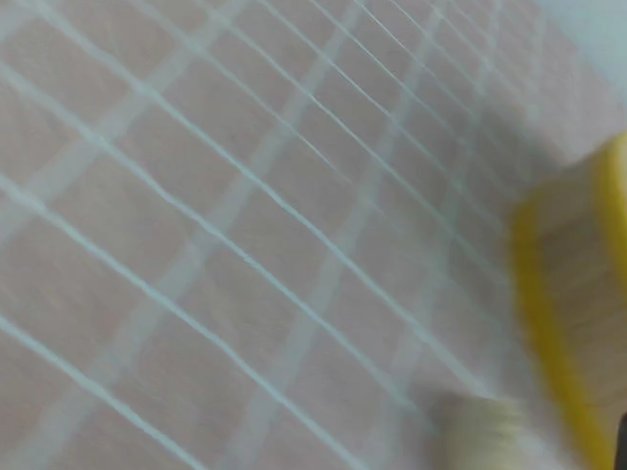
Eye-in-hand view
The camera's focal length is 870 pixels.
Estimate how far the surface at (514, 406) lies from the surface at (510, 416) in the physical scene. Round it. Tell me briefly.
Just about 0.01 m.
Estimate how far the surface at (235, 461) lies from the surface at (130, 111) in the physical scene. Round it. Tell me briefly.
Just about 0.13 m.
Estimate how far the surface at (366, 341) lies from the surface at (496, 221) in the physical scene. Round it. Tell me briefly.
Just about 0.19 m.
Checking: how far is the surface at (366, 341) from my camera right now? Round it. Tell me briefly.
The camera is 0.34 m from the surface at (366, 341).
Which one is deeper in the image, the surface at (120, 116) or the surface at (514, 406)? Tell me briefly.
I think the surface at (514, 406).
